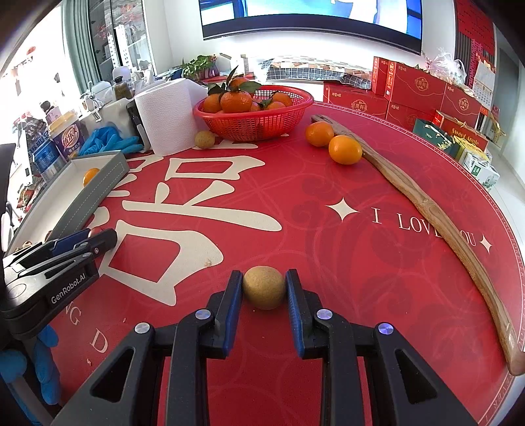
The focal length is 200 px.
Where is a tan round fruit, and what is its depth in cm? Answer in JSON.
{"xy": [264, 286], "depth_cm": 10.4}
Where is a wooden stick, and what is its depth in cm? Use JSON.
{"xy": [427, 203], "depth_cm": 15.5}
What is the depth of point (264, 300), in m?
0.105
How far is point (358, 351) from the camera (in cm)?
6.3
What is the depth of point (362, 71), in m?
1.025
